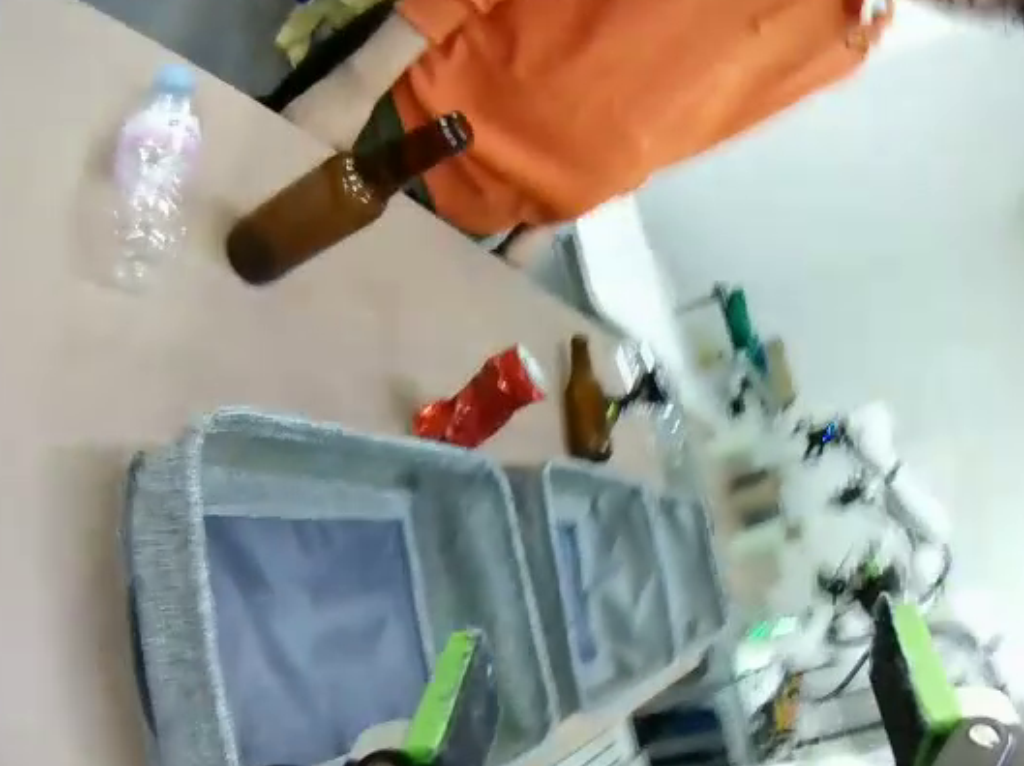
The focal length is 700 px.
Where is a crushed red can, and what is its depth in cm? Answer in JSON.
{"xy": [510, 382], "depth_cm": 55.9}
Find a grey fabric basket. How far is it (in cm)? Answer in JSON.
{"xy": [260, 469], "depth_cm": 40.8}
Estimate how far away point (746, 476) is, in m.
2.413
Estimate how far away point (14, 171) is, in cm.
29.1
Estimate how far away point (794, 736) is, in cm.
223.9
